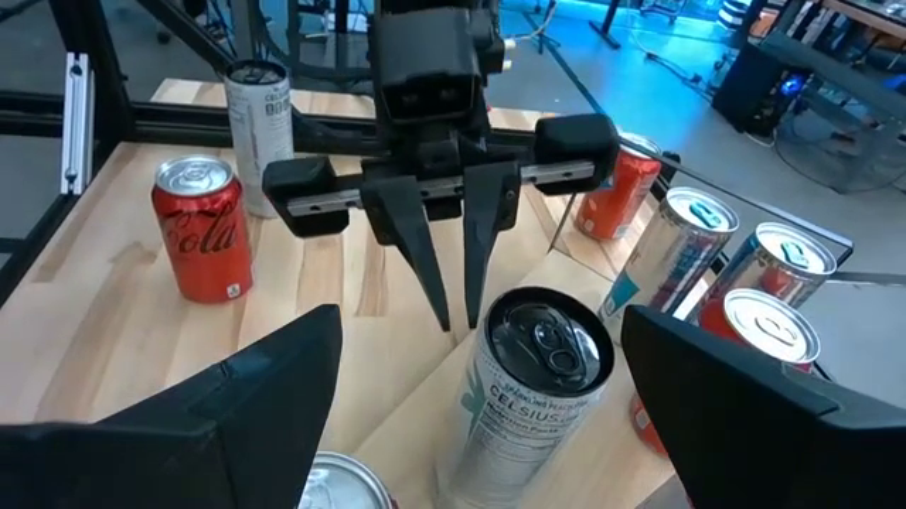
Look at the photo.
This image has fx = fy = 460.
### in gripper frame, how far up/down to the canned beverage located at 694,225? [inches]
down: 1.5 inches

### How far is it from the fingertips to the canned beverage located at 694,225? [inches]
~10.1 inches

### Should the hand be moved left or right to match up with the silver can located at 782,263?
right

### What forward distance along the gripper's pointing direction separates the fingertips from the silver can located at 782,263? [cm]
~17.9 centimetres

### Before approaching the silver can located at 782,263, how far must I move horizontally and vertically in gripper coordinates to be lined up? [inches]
right: 8.1 inches, then down: 2.2 inches

